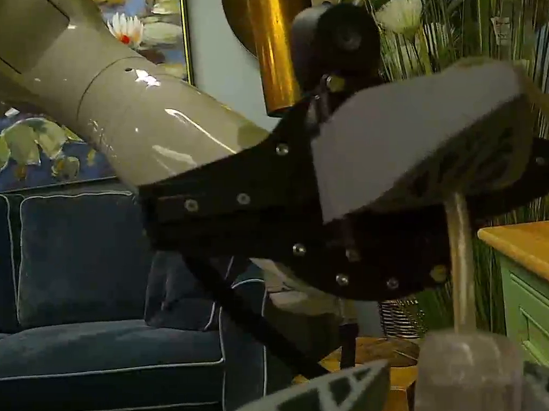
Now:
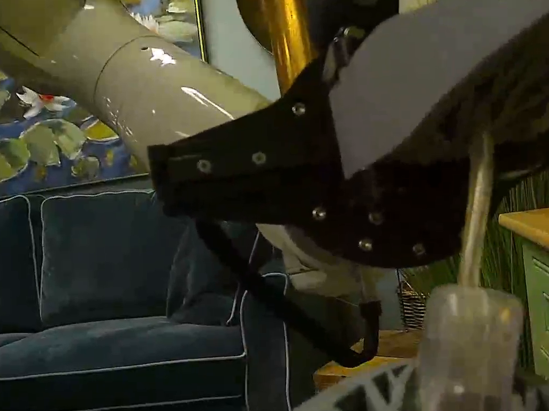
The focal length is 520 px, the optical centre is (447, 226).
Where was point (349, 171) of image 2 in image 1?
[327, 217]
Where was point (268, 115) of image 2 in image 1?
[253, 154]
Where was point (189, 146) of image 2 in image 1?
[176, 186]
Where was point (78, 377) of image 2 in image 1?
[55, 380]
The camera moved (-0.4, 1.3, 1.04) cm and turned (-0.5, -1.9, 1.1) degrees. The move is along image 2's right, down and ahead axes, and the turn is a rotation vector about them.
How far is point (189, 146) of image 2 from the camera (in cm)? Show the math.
Match in image 1: (176, 186)
Lens distortion: too large to triangulate
Depth by eye ~ 14.3 cm
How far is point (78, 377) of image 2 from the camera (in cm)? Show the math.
Match in image 1: (55, 380)
Lens distortion: too large to triangulate
Depth by eye ~ 126.0 cm
